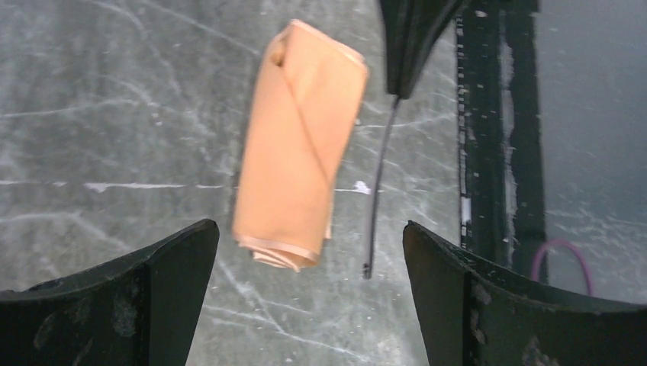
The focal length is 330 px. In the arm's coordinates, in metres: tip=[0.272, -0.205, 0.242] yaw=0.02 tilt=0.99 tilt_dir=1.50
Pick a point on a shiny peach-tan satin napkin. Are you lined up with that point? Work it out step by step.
Shiny peach-tan satin napkin: pixel (313, 74)
Spot straight below the gripper: (291, 220)
Gap right in the image ≈ 0.021 m
Gap up in the image ≈ 0.162 m
Image right, in the arm's axes = (cos(yaw), sin(yaw)) = (cos(0.02), sin(0.02)) = (1.000, 0.020)
Image up, in the arm's axes = (-sin(yaw), cos(yaw)) = (-0.020, 1.000)
Move = gap right × image right + gap up × image up = 0.021 × (1.000, 0.020) + 0.162 × (-0.020, 1.000) = (0.018, 0.162) m
Target = tip + move = (0.272, -0.205) + (0.018, 0.162) = (0.290, -0.043) m
Length of the move = √(0.018² + 0.162²) = 0.163 m
Lined up (within 0.02 m)? 0.163 ≥ 0.02, so no
